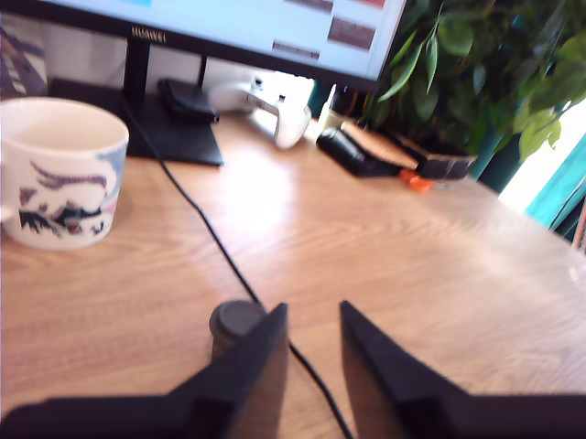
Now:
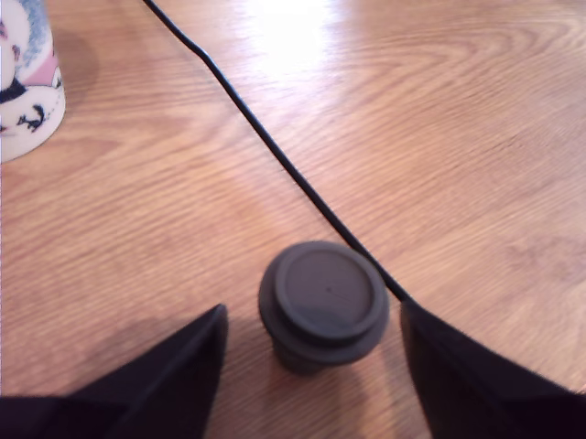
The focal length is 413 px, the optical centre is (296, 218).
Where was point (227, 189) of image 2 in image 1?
[198, 281]
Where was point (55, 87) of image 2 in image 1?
[113, 213]
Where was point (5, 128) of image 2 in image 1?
[83, 230]
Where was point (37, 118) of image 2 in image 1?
[99, 229]
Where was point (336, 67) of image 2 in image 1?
[277, 225]
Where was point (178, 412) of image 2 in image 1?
on the gripper
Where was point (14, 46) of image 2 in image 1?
[106, 191]
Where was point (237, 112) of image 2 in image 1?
[212, 241]
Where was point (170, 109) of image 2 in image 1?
[171, 235]
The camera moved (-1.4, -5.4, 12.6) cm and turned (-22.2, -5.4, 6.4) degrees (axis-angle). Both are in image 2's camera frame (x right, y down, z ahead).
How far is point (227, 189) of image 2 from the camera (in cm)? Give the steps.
Match in image 1: (198, 281)
Lens distortion: small
Without the rotation = (198, 281) rotated by (22.2, 5.4, -6.4) degrees = (236, 128)
Shift in y = 128 − 189 = -61 px
Pixels from centre = 128 − 218 = -90 px
Depth = (focal length × move down − pixels from centre × move ahead) / shift = (413 × (-5.4) − (-90) × 12.6) / (-61) = (-2230.2 − (-1134)) / (-61) = -1096.2 / (-61) = 18.0 cm
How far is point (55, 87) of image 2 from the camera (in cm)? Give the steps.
Match in image 1: (113, 213)
Lens distortion: small
Without the rotation = (113, 213) rotated by (22.2, 5.4, -6.4) degrees = (138, 67)
Shift in x = 138 − 55 = 83 px
Pixels from centre = 138 − 296 = -158 px
Depth = (focal length × move right − pixels from centre × move ahead) / shift = (413 × (-1.4) − (-158) × 12.6) / 83 = (-578.2 − (-1990.8)) / 83 = 1412.6 / 83 = 17.0 cm
